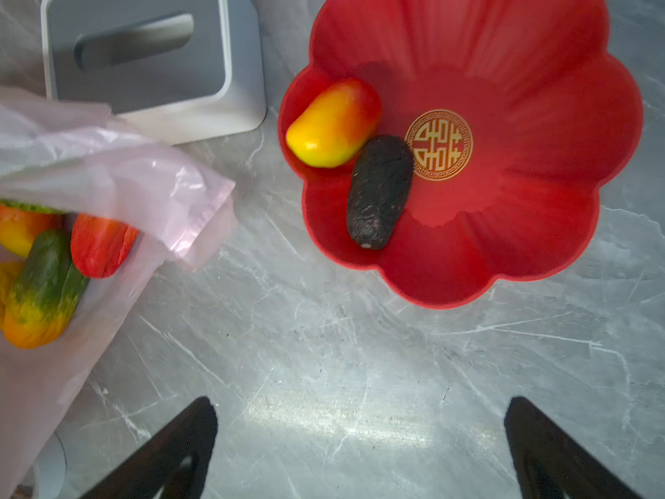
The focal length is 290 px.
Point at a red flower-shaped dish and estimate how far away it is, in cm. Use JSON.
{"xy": [540, 177], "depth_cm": 23.0}
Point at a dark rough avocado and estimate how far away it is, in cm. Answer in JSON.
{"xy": [378, 190], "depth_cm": 20.9}
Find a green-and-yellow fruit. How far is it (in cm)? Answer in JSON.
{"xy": [47, 288], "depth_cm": 28.5}
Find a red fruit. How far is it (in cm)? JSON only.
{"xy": [99, 245], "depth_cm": 27.9}
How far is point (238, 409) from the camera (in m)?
0.293
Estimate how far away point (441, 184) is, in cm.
25.8
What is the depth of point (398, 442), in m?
0.268
